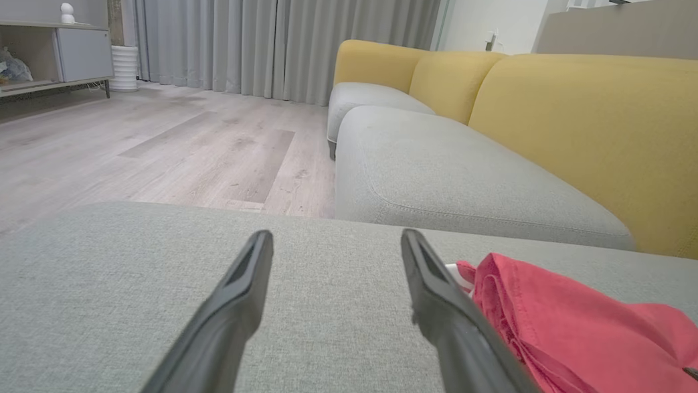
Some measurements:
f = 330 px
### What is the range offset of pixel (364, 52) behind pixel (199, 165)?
Around 3.9 feet

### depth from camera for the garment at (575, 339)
Around 0.6 feet

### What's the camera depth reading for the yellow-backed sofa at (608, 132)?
Around 2.7 feet

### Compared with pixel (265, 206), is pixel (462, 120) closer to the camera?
No

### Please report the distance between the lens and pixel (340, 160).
Around 3.7 feet

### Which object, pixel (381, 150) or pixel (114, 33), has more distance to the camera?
Pixel (114, 33)

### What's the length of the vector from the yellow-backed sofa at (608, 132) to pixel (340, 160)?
Around 2.4 feet

